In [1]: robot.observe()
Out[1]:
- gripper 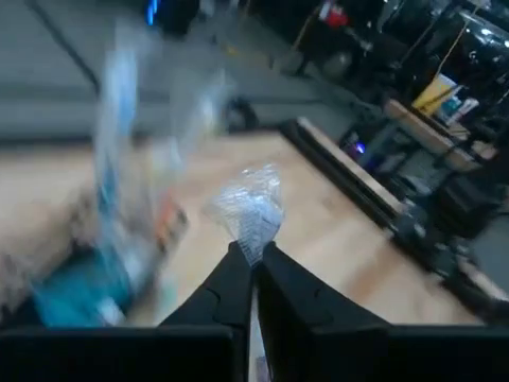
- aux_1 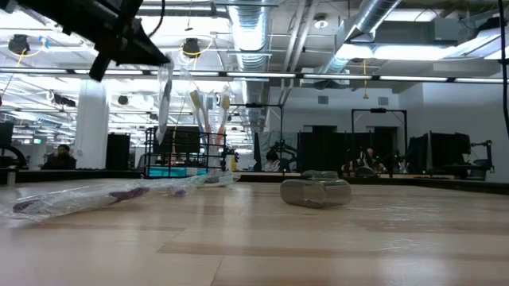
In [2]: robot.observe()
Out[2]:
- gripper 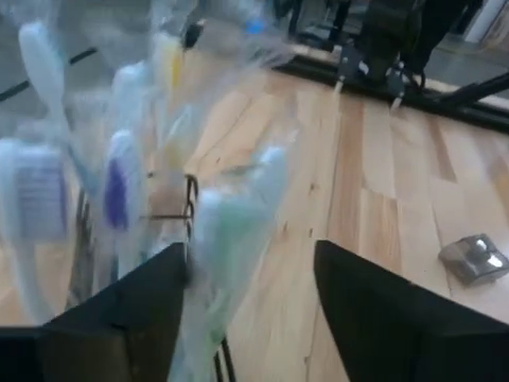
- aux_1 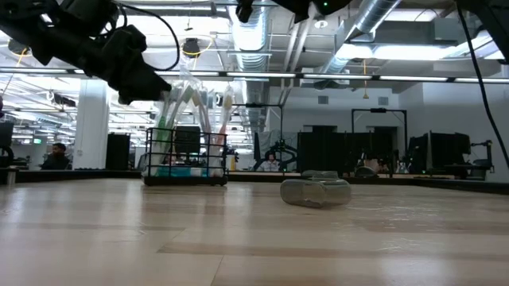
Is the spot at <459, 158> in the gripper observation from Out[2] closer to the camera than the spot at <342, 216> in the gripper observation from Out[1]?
yes
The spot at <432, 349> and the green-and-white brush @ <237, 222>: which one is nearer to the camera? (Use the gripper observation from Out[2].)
the spot at <432, 349>
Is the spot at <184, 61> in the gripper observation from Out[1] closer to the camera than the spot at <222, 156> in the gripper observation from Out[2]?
no
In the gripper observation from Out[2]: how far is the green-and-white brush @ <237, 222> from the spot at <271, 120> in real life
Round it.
44 centimetres
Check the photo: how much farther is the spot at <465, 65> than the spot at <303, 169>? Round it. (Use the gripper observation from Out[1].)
329 centimetres
